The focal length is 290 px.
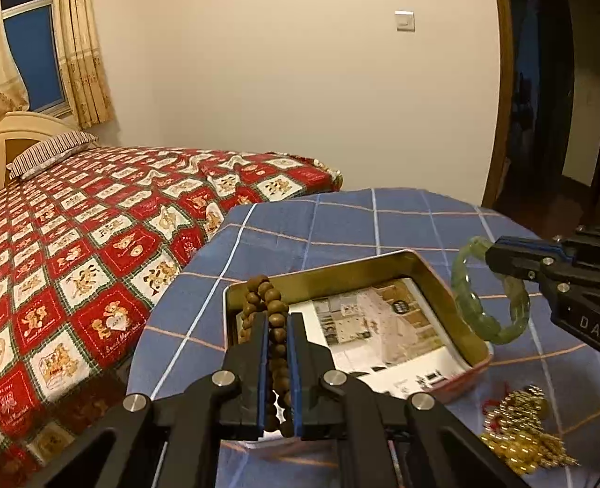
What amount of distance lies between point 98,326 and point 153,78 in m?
2.350

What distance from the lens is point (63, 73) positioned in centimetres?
123.0

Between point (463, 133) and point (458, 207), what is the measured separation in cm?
96.1

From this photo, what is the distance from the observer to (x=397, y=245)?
1.235 feet

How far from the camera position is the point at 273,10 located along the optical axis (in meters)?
1.183

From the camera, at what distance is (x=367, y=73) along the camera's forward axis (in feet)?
3.915

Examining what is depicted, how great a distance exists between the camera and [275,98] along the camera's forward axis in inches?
59.64

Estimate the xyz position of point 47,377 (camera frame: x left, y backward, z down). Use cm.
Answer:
(29.0, -20.9, 15.8)

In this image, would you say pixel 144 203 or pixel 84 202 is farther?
pixel 84 202

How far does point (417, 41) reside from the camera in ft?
3.233

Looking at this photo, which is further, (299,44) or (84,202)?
(299,44)

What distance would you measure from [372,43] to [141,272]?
135.8 cm

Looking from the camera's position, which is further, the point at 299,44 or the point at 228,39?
the point at 228,39

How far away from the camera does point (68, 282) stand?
32.2 cm

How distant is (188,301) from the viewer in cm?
29.8

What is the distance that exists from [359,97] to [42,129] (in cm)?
205.6

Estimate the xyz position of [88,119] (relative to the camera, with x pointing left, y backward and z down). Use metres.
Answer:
(1.510, -1.519, -0.924)

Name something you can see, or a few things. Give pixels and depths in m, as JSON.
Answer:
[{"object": "open tin", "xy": [478, 348], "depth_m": 0.195}, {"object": "blue checked tablecloth", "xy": [342, 224], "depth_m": 0.414}]
